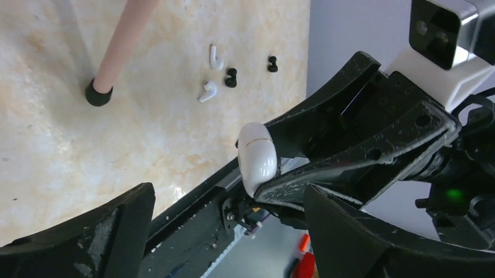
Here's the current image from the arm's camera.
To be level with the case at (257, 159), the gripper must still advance 0.033 metres.
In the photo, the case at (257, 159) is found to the right of the gripper.
